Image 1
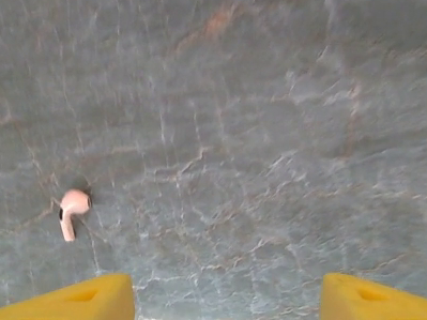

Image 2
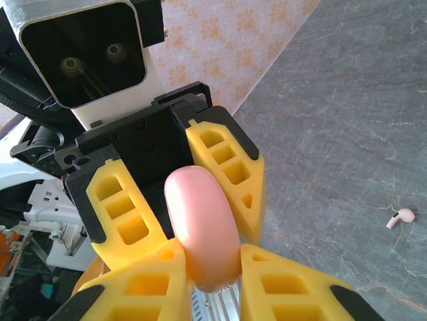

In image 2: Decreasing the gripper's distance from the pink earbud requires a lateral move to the right.
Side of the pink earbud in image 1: left.
